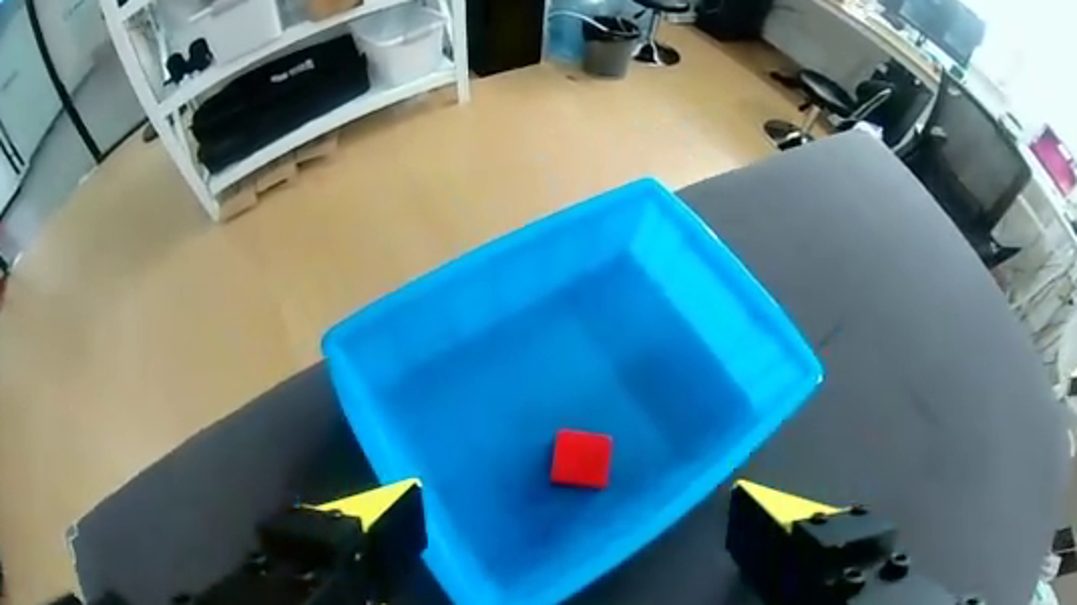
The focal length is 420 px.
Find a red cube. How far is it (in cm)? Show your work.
Pixel: (583, 457)
Endpoints: (550, 456), (610, 463)
Apparent span = √((610 - 550)² + (463 - 456)²) = 60 px
Real span ≈ 3.2 cm
Distance = focal length · real span / apparent span = 420 · 3.2 / 60 = 22.4 cm
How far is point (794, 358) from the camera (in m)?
0.223
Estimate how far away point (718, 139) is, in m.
1.568
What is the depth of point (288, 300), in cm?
102.5
